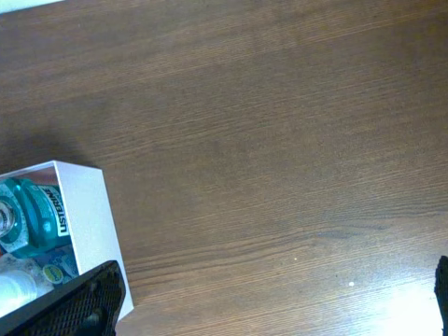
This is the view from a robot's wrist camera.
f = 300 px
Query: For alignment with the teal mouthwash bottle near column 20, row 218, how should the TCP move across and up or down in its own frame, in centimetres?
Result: The alignment correction needed for the teal mouthwash bottle near column 20, row 218 in gripper coordinates is 23.0 cm to the left and 8.7 cm down.
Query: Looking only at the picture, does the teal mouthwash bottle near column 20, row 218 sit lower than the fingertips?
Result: No.
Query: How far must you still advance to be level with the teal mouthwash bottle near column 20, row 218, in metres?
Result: To be level with the teal mouthwash bottle near column 20, row 218, the gripper must still advance 0.158 m.
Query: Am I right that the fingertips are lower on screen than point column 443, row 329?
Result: No.
